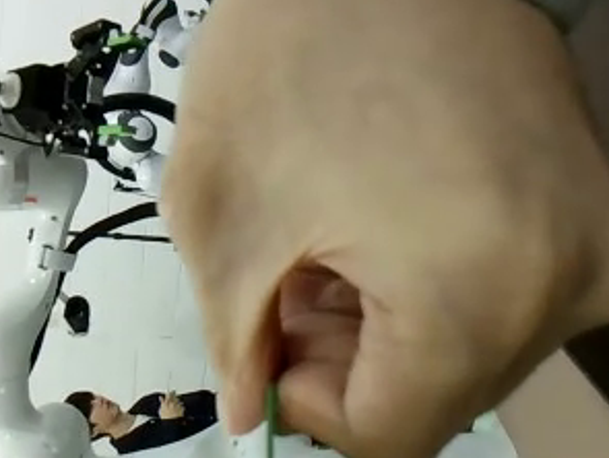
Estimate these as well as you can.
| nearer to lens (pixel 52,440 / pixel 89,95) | pixel 89,95 |
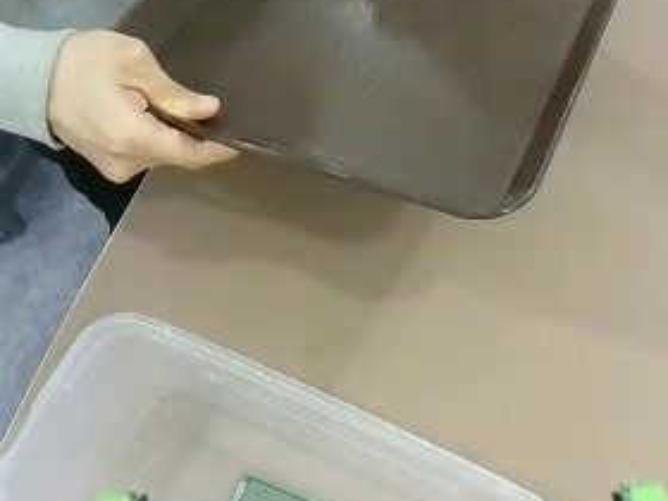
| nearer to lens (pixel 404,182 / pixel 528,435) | pixel 404,182 |
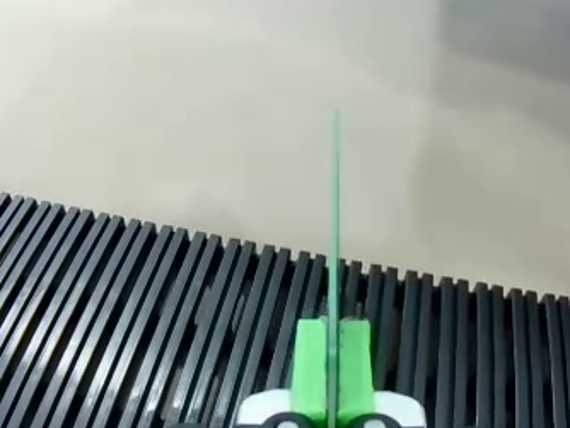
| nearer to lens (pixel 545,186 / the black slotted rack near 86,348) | the black slotted rack near 86,348 |
